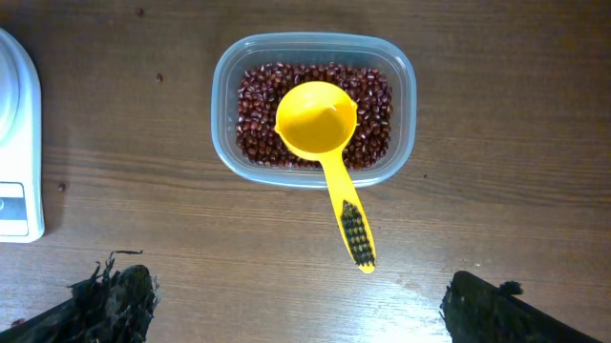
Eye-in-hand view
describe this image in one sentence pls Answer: A top-down view of a yellow scoop resting on a clear container of dark reddish-brown beans, with part of a white device at the left and black gripper fingers at the bottom corners.
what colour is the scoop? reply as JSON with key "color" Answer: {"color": "yellow"}
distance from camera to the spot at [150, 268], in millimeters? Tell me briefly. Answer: Close to 322 millimeters.
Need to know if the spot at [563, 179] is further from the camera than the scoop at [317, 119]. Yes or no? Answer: Yes.
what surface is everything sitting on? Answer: a brown wood-grain tabletop
